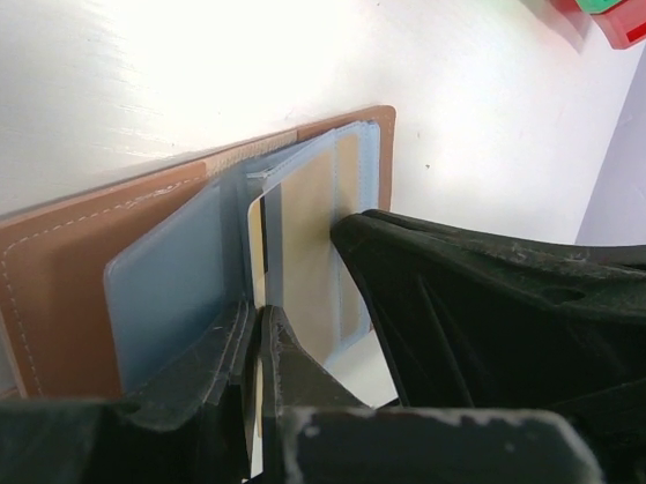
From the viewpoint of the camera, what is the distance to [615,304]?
0.385 feet

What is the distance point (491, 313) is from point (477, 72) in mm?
177

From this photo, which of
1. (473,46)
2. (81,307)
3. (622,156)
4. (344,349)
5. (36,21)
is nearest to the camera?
(36,21)

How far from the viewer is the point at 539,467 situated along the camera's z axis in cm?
3.1

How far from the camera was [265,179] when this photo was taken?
0.147m

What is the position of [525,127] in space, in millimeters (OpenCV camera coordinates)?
(140, -80, 367)

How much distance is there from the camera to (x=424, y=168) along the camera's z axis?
9.99 inches

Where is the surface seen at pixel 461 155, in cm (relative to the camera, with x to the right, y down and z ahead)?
(7.6, -4.8, 28.8)

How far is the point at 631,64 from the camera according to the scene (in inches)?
24.69

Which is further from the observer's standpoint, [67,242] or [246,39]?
[246,39]

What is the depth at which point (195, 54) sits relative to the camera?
0.125 m

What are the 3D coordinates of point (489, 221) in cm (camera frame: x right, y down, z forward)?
(11.7, -1.4, 37.0)

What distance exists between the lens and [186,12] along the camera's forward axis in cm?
11.9

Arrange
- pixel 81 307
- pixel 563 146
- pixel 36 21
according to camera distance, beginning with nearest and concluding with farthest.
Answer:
pixel 36 21 → pixel 81 307 → pixel 563 146

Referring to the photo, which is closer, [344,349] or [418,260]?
[418,260]

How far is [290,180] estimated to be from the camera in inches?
6.19

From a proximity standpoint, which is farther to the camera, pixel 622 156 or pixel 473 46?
pixel 622 156

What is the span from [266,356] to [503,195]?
0.314 meters

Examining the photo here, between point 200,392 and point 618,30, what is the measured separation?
38.7 cm

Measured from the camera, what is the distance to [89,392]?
121 millimetres

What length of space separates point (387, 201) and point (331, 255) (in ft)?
0.168

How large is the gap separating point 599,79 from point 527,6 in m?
0.256

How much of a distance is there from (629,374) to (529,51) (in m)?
0.268
